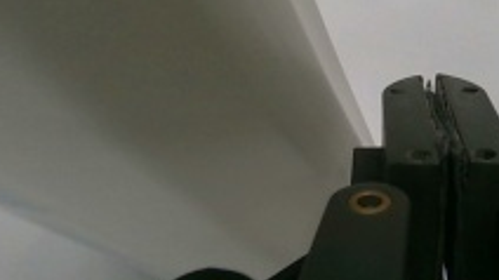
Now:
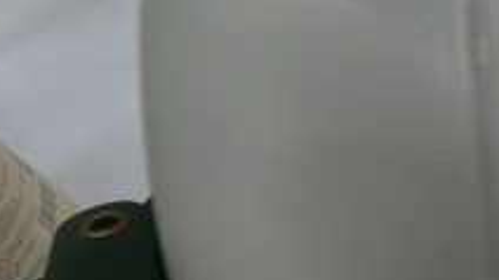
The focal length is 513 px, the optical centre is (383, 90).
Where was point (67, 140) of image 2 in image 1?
out of view
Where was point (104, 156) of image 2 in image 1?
out of view
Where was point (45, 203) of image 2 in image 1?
out of view
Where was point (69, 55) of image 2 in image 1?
out of view
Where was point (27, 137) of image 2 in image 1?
out of view
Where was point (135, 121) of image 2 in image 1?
out of view
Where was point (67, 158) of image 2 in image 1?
out of view
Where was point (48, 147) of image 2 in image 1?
out of view
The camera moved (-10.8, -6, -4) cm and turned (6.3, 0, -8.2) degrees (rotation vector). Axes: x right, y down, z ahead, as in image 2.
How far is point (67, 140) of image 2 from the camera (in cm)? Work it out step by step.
Same point in image 1: out of view, so can't triangulate
Depth ≈ 27.0 cm
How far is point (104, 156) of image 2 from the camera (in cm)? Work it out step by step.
Same point in image 1: out of view, so can't triangulate
Depth ≈ 26.2 cm
